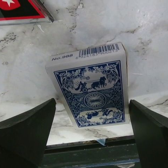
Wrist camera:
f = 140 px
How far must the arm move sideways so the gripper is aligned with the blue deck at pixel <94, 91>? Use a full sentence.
The horizontal offset in the image from the tool tip to the blue deck at pixel <94, 91> is 0.1 inches to the right.
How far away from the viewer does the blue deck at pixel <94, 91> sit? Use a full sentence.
Looking through the camera, the blue deck at pixel <94, 91> is about 5.0 inches away.
